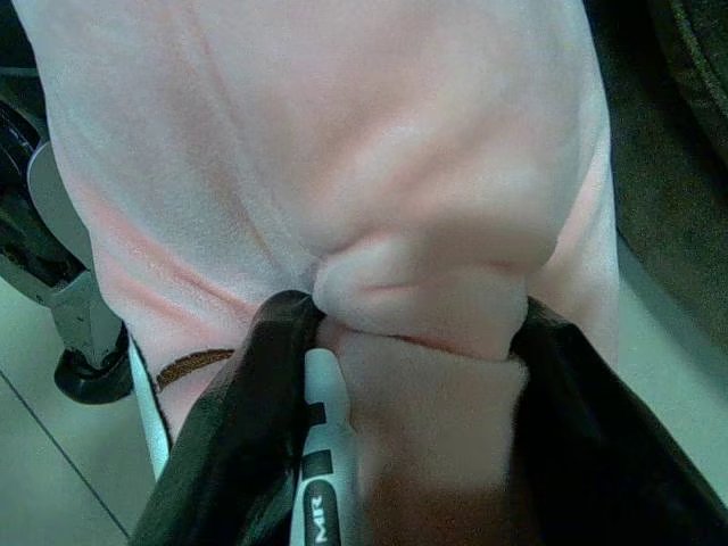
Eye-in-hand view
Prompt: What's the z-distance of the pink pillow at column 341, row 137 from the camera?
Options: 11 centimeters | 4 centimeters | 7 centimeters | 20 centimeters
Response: 7 centimeters

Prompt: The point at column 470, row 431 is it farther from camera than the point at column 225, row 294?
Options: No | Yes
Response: No

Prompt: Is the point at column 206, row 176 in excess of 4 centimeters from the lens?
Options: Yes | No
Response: Yes

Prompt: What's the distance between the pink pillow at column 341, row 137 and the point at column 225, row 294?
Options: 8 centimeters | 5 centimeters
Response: 5 centimeters

